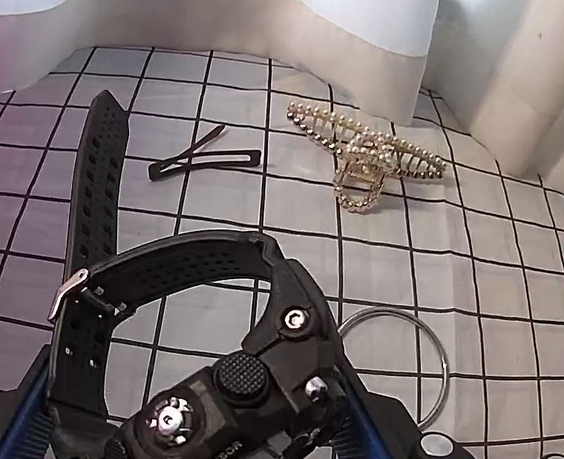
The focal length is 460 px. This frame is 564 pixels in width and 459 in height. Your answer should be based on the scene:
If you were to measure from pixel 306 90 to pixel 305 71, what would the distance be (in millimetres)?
22

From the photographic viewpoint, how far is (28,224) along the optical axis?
23.3 cm

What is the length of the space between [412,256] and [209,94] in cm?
17.7

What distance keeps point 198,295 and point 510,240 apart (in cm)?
22.4

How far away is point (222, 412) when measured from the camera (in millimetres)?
74

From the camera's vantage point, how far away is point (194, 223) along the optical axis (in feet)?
0.843

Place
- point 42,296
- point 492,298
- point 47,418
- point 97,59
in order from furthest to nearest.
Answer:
point 97,59 → point 492,298 → point 42,296 → point 47,418

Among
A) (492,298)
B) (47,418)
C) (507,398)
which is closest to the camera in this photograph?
(47,418)

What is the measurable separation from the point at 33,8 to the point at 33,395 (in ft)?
0.853

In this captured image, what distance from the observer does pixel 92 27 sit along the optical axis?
1.015 feet

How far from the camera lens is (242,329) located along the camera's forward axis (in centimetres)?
23.1

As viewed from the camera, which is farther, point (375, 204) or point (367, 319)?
point (375, 204)

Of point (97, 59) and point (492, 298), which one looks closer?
point (492, 298)

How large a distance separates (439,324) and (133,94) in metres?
0.252

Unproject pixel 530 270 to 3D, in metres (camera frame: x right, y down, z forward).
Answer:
(0.182, 0.028, 0.294)

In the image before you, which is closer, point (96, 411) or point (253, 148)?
point (96, 411)

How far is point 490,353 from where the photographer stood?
0.253 m

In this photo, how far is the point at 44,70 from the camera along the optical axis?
0.290m

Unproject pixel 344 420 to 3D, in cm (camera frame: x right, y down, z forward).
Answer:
(1.5, 4.2, 9.5)

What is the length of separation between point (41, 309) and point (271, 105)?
206 mm

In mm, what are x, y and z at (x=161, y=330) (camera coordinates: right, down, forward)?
(-60, 52, 221)

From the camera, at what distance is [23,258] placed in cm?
22.3

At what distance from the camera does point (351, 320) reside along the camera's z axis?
0.243 m
